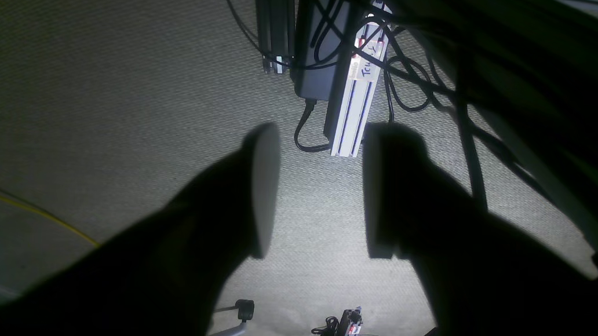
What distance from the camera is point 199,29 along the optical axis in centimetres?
62.5

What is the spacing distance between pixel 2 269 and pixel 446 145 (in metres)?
1.479

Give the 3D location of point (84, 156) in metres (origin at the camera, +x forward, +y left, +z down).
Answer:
(0.840, 0.531, -0.029)

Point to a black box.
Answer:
[316, 35]

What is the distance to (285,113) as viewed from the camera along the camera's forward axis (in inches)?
29.13

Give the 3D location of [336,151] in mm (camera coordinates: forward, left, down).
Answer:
(728, -90, -39)

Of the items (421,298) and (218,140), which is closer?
(218,140)

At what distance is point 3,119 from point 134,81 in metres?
0.343

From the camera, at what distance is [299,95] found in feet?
2.113

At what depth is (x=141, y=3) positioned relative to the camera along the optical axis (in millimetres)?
600

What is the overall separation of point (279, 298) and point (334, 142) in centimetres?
84.7

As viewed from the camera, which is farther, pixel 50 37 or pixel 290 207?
pixel 290 207

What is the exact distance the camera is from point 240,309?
1353mm

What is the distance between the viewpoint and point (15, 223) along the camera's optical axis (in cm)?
100.7

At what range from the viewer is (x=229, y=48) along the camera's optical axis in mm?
646

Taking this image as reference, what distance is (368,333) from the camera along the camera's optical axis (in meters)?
1.518

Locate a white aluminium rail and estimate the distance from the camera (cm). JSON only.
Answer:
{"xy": [355, 104], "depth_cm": 63.9}

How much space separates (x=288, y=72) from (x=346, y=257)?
715 mm

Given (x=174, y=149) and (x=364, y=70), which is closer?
(x=364, y=70)
